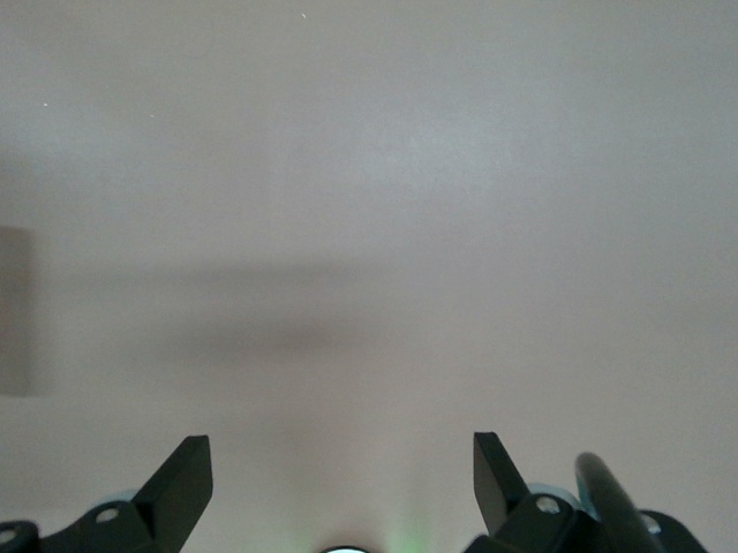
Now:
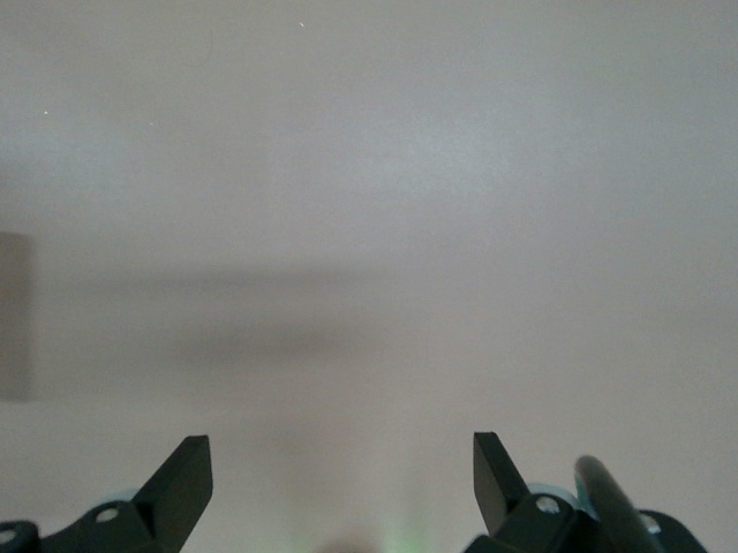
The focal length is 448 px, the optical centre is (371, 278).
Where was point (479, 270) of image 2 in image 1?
[482, 264]
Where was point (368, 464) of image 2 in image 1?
[370, 460]
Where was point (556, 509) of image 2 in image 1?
on the gripper
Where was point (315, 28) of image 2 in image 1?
[317, 19]
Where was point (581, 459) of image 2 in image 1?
[582, 456]
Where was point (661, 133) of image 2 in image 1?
[666, 126]
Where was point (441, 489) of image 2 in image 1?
[443, 484]
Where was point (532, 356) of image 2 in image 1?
[535, 351]
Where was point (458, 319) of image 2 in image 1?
[461, 314]
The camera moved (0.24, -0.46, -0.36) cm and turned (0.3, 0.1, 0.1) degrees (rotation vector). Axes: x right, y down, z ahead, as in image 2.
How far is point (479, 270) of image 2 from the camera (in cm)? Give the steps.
Same point in image 1: (482, 264)
Lens distortion: small
With the camera's turn undone = (482, 264) rotated by (-0.3, -0.1, -0.1) degrees = (481, 266)
Parallax in y = 266 - 270 = -4 px, too small to triangulate
Estimated depth: about 63.6 cm
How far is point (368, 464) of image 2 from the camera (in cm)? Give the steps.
Same point in image 1: (370, 460)
Lens distortion: small
With the camera's turn undone = (370, 460) rotated by (-0.3, -0.1, -0.1) degrees = (370, 463)
Parallax in x = 370 - 368 = 2 px, too small to triangulate
Estimated depth: about 68.8 cm
